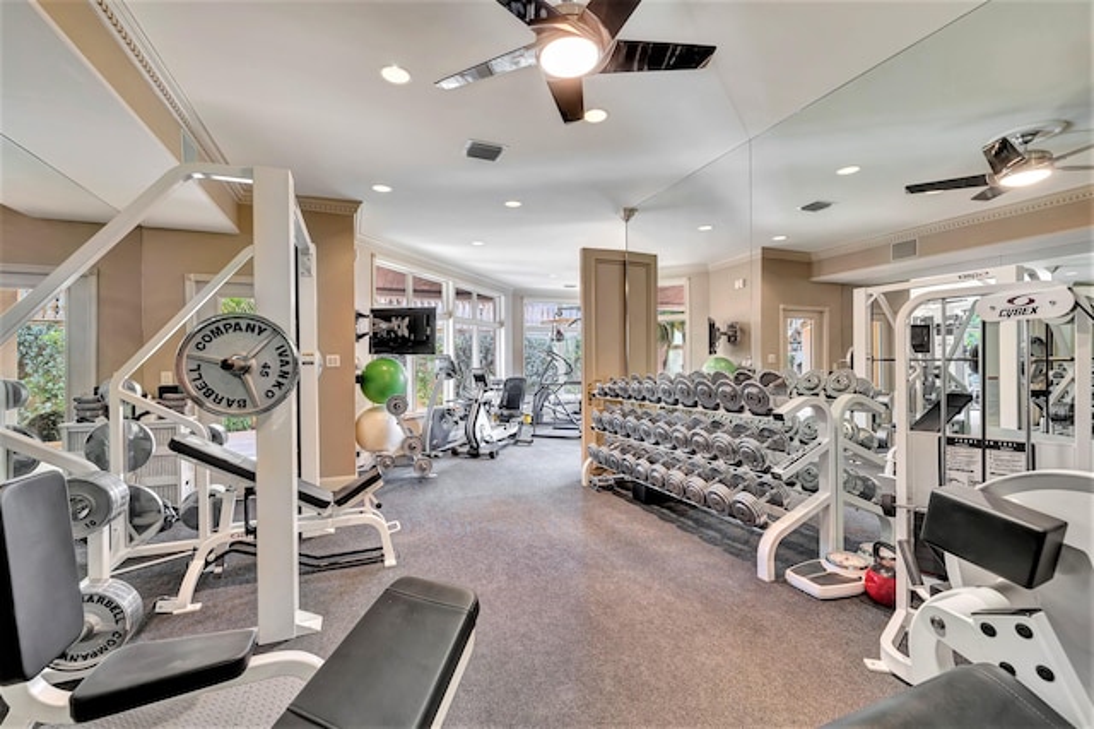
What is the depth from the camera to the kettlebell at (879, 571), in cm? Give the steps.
Edges: (880, 541), (880, 605)
Physical span across the line of sight ≈ 33.4 cm
Apparent span = 605 − 541 = 64 px
Focal length ≈ 440 px
Depth = focal length × physical span ÷ apparent span = 440 × 33.4 ÷ 64 = 229.6 cm
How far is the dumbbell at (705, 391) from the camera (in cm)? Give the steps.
Edges: (703, 372), (707, 409)
Physical span across the line of sight ≈ 27.0 cm
Apparent span = √((707 − 703)² + (409 − 372)²) = 37 px
Depth = focal length × physical span ÷ apparent span = 440 × 27.0 ÷ 37 = 321.1 cm
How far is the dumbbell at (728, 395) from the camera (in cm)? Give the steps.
Edges: (728, 379), (728, 411)
Physical span across the line of sight ≈ 21.9 cm
Apparent span = 411 − 379 = 32 px
Depth = focal length × physical span ÷ apparent span = 440 × 21.9 ÷ 32 = 301.1 cm
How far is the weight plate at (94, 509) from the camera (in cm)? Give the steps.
Edges: (86, 472), (86, 538)
Physical span across the line of sight ≈ 25.9 cm
Apparent span = 538 − 472 = 66 px
Depth = focal length × physical span ÷ apparent span = 440 × 25.9 ÷ 66 = 172.7 cm
